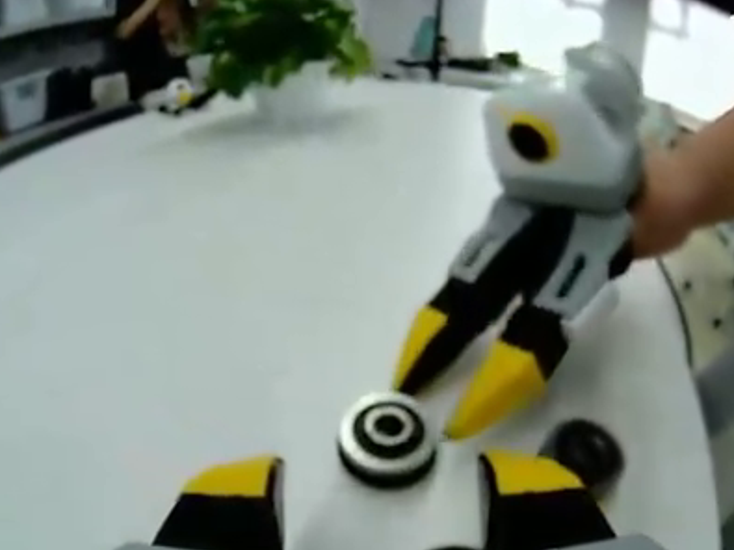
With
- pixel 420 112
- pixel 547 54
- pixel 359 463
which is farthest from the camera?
pixel 547 54

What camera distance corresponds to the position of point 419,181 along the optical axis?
18.24 inches

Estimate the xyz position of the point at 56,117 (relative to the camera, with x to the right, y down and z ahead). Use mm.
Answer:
(-1640, -824, 1476)

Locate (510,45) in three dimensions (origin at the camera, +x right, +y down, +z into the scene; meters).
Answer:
(1.741, -2.809, 4.007)

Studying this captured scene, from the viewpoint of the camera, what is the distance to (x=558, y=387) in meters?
0.199

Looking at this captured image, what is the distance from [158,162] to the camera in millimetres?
528

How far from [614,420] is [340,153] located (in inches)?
19.31

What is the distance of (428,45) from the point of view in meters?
1.698

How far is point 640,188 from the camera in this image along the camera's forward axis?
0.587 ft

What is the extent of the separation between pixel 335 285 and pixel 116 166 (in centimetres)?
48.9

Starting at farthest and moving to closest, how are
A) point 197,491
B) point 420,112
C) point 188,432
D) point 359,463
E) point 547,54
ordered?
point 547,54, point 420,112, point 188,432, point 359,463, point 197,491

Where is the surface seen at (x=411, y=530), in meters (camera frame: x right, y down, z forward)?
(0.018, 0.103, 0.134)

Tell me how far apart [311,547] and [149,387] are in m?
0.123

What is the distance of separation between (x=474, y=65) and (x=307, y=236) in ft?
11.952

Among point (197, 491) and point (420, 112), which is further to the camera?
point (420, 112)

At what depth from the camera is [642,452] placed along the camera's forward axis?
0.510ft

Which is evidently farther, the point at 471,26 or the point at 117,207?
the point at 471,26

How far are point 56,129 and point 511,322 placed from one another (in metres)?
2.137

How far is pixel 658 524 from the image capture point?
11.9 centimetres

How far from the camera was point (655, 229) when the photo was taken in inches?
7.21

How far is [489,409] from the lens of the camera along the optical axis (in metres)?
0.152

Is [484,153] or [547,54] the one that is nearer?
[484,153]

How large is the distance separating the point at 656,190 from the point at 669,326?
131mm
